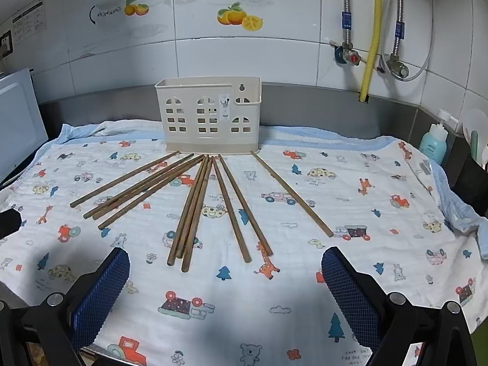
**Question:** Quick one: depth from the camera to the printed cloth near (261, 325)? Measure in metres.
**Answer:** 0.205 metres or so.

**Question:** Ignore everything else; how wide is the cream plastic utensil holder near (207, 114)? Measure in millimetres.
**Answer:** Somewhere near 189 millimetres.

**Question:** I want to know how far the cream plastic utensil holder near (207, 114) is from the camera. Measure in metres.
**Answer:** It's 0.421 metres away.

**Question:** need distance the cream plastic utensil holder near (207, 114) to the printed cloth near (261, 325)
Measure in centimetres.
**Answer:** ~34.9 centimetres

